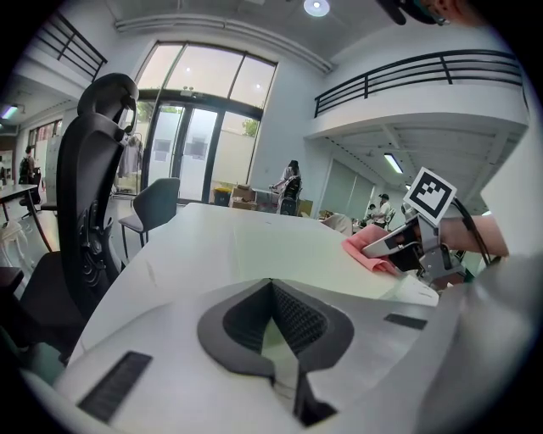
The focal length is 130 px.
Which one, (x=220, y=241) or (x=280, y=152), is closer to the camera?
(x=220, y=241)

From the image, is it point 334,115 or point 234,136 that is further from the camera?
point 234,136

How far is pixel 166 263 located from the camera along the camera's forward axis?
0.171 metres

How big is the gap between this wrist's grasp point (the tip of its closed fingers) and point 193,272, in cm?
14.6

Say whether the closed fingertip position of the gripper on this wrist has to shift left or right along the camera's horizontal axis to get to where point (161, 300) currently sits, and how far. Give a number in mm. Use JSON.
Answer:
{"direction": "left", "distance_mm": 138}

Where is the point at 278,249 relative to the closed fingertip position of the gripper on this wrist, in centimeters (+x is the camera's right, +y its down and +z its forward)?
(1.3, 3.0, 20.4)

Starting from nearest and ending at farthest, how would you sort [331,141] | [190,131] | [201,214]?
[201,214] < [190,131] < [331,141]

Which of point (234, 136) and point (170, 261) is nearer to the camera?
point (170, 261)

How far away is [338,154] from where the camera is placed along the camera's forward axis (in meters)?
3.670

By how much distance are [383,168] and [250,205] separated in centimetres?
487.2

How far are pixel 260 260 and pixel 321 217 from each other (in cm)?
438.0

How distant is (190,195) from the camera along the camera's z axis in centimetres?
284.8

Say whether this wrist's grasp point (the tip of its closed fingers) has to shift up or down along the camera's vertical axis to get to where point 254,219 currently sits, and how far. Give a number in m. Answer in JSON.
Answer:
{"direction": "up", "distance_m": 0.039}

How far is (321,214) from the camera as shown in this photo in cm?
423.4

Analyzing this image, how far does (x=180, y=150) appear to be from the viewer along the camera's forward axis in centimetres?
239.5

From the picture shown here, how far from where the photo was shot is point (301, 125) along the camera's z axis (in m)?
2.981

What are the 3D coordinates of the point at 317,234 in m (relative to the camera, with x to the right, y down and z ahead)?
(0.194, 0.073, 0.504)

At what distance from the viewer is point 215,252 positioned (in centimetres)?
24.3

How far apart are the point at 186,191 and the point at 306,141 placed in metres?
3.392

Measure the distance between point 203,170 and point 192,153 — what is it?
49.9 centimetres

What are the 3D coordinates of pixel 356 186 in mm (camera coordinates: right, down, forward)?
(3439, -1214, 4478)

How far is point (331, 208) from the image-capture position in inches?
171.04

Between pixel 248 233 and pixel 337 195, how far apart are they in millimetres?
4665

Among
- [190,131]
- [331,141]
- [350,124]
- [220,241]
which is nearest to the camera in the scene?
[220,241]

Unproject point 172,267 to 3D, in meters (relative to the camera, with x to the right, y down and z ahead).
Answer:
(-0.155, 0.081, 0.168)

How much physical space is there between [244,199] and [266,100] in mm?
2615

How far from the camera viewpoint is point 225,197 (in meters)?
2.796
